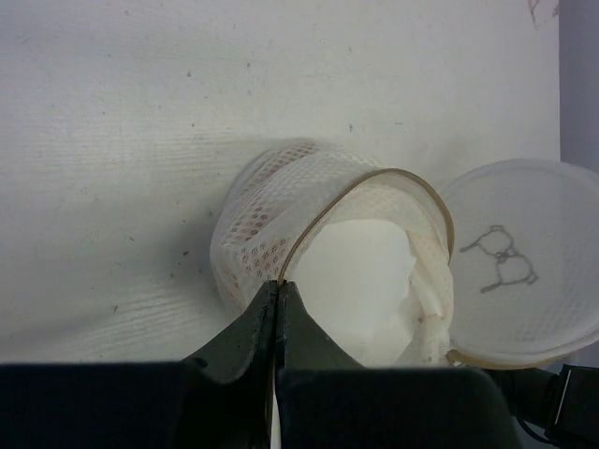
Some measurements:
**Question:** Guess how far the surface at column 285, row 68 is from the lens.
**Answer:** 266 mm

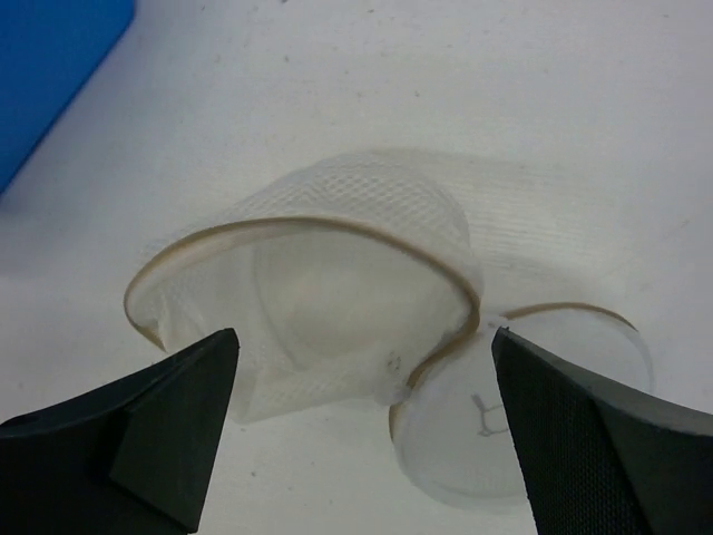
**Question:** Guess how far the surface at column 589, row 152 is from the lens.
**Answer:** 300 mm

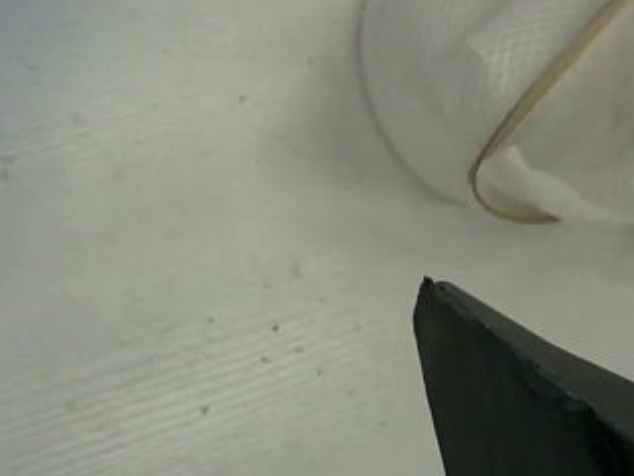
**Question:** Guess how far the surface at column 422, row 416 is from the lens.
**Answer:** 423 mm

